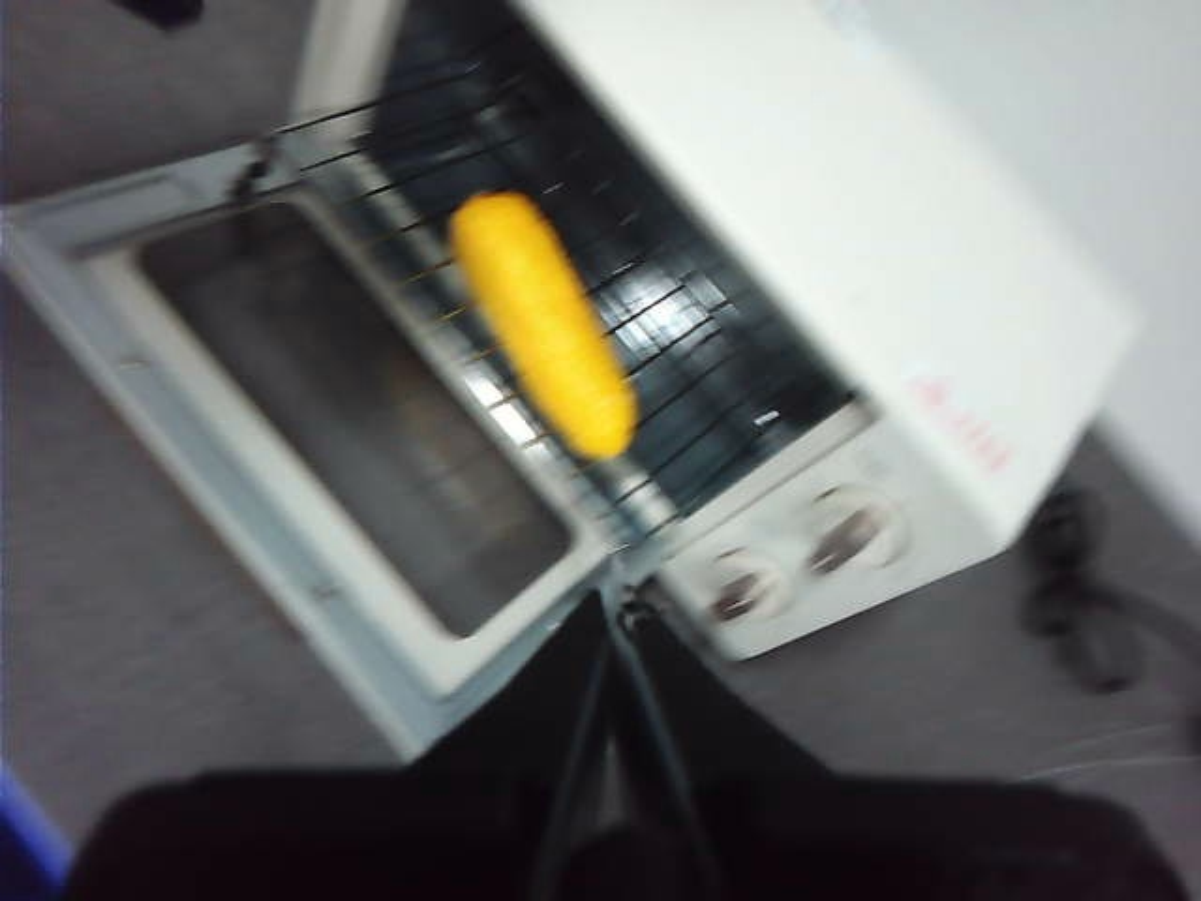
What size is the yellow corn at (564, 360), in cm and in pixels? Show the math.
True size ≈ 12.7 cm
Opposite edges: (479, 196), (613, 454)
Apparent size = √((613 − 479)² + (454 − 196)²) = 291 px
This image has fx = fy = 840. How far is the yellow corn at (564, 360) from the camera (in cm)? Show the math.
Depth = focal length × true size / apparent size = 840 × 12.7 / 291 = 36.7 cm
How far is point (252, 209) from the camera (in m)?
0.45
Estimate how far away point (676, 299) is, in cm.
52.7
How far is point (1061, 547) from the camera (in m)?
0.60
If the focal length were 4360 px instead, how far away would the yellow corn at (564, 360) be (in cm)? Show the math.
Depth = focal length × true size / apparent size = 4360 × 12.7 / 291 = 190.3 cm
